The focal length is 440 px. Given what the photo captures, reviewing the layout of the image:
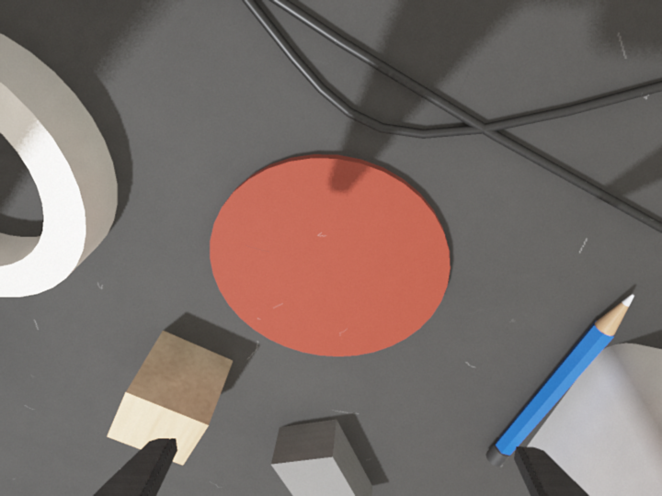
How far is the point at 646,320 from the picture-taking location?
194 millimetres

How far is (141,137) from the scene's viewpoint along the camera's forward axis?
171 mm

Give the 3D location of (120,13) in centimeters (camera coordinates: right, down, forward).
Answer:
(-7.0, -7.8, 14.8)

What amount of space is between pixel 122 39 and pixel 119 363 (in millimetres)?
170

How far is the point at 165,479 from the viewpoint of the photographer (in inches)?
12.11

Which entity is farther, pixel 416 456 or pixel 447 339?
pixel 416 456

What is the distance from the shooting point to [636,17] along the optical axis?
134 millimetres

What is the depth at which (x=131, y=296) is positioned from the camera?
8.55 inches

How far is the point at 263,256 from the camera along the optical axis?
7.54 inches

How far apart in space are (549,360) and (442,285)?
72 mm

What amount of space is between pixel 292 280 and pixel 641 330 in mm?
156

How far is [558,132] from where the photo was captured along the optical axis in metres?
0.155

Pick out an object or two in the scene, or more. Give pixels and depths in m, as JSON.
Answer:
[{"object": "block", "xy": [171, 396], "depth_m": 0.204}, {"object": "coaster", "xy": [330, 255], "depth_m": 0.188}, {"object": "bin", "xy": [610, 424], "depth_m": 0.188}, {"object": "pencil", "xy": [558, 382], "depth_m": 0.209}]

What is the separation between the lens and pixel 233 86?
6.20 inches

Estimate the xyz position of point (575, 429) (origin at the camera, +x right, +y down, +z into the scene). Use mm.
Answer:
(116, 86, 211)

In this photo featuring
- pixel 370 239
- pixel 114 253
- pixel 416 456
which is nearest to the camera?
pixel 370 239

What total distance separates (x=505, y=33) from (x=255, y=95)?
3.35 inches

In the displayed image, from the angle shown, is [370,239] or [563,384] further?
[563,384]
